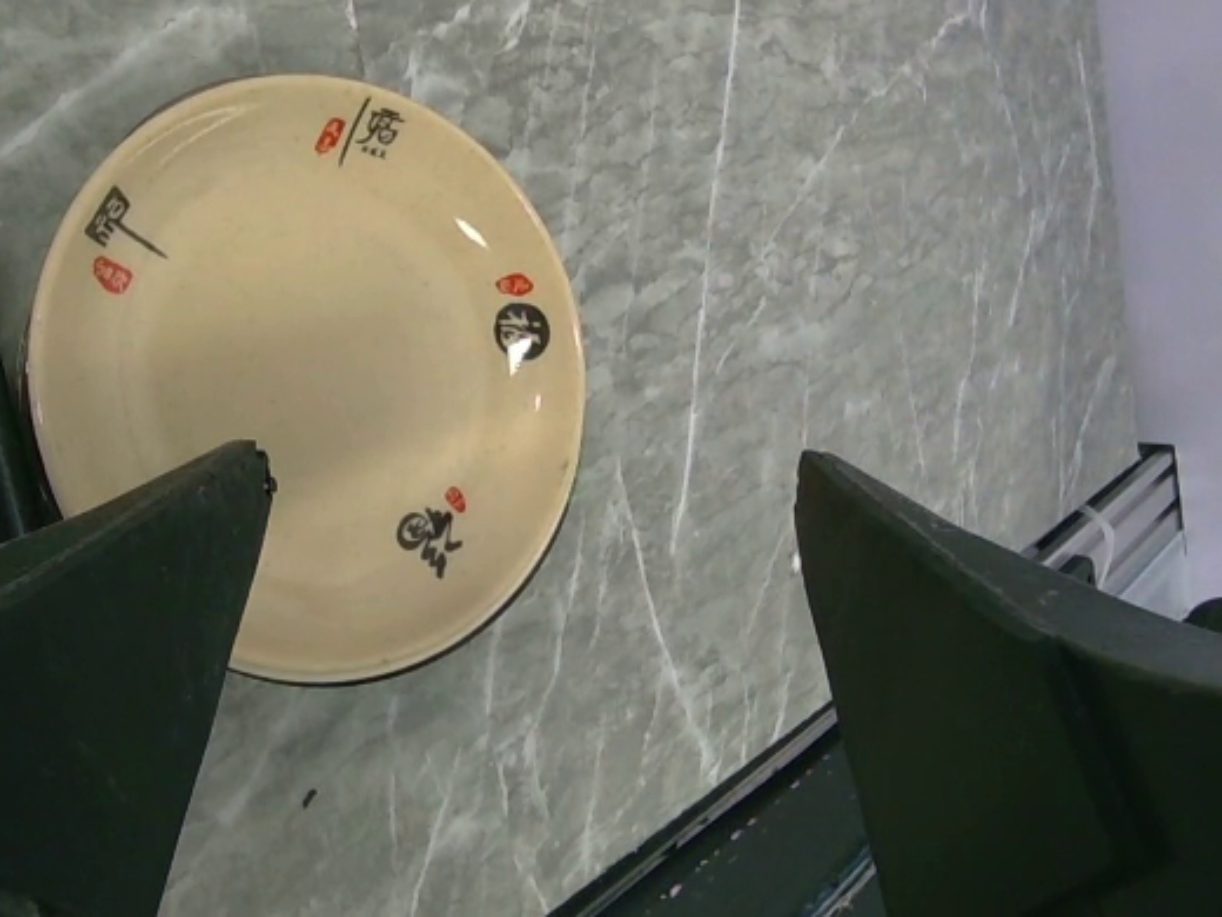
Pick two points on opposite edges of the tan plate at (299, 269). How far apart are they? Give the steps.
Real size: about 15.5 cm
Opposite edges: (97, 170), (534, 566)
Size in the image = sqrt((534 - 97)^2 + (566 - 170)^2) = 590 px
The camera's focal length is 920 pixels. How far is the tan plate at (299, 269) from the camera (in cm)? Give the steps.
Distance = focal length * real size / size in the image = 920 * 15.5 / 590 = 24.2 cm
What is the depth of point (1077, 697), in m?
0.07
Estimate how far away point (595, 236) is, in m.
0.34
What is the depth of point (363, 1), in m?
0.28
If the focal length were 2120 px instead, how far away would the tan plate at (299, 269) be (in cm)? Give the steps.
Distance = focal length * real size / size in the image = 2120 * 15.5 / 590 = 55.7 cm
